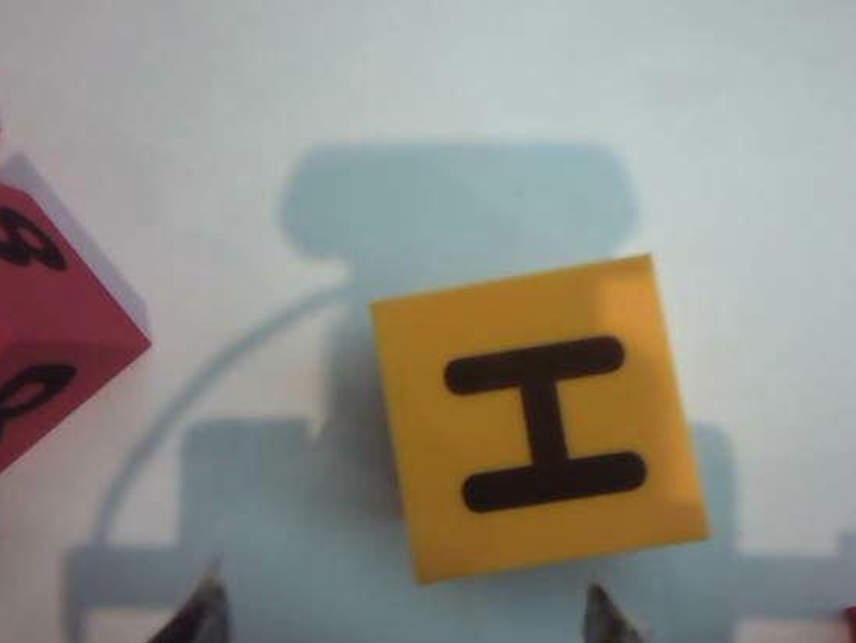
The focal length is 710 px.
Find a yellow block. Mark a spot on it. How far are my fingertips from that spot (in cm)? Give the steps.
Where the fingertips would meet: at (404, 601), depth ≈ 9.6 cm
Yellow block: at (541, 411), depth ≈ 12.1 cm
Forward = object depth − fingertip depth = 12.1 − 9.6 = 2.5 cm
Right of the fingertips ≈ 2.1 cm
Down from the fingertips ≈ -2.2 cm
Total distance = √(forward² + right² + down²) = √(2.5² + 2.1² + (-2.2)²) = 3.9 cm
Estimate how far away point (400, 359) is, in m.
0.123
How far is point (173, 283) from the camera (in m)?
0.175
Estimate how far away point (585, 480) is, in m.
0.120
